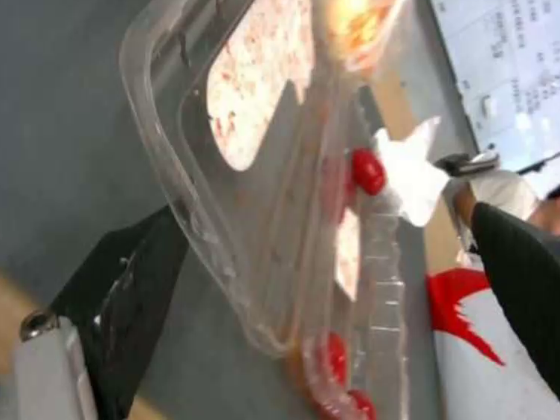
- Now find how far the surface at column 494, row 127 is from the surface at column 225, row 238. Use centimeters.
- 329.9 cm
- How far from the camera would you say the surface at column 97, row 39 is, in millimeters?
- 132 mm
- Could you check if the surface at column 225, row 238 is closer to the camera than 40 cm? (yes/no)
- yes
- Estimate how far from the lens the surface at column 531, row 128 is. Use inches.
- 109.4 in
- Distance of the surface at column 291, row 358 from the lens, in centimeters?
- 17.8 cm
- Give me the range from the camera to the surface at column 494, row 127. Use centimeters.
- 287.2 cm
